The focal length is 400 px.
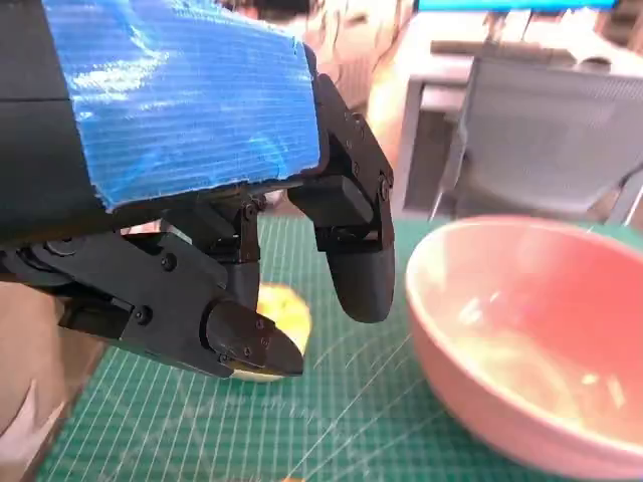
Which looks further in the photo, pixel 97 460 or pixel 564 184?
pixel 564 184

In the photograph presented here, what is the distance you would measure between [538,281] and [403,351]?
125 millimetres

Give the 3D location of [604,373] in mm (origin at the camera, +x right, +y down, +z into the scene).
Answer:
(210, 96, 288)

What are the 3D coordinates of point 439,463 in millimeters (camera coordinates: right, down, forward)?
(77, 142, 252)

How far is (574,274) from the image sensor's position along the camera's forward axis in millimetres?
310

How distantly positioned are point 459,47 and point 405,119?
0.936 feet

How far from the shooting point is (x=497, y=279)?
1.089ft

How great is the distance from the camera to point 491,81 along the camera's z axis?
101.1 cm

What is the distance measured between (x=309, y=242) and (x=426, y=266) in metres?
0.188

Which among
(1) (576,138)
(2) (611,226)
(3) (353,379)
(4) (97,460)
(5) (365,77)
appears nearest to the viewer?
(4) (97,460)

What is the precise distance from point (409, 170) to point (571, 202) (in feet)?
1.847

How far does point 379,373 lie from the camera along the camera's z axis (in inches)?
12.13

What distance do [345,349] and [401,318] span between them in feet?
0.215

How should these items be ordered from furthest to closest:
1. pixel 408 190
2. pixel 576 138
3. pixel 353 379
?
1. pixel 408 190
2. pixel 576 138
3. pixel 353 379

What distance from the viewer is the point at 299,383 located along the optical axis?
0.298m

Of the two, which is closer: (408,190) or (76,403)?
(76,403)

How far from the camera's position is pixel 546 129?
1015 millimetres

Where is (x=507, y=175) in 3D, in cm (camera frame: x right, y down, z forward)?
(53.8, -19.6, 112.3)

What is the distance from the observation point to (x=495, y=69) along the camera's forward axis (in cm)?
99.0

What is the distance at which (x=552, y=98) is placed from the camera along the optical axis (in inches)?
38.15

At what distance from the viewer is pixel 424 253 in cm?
28.8

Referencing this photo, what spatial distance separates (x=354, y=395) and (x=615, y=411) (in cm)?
17.6

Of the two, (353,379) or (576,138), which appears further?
(576,138)
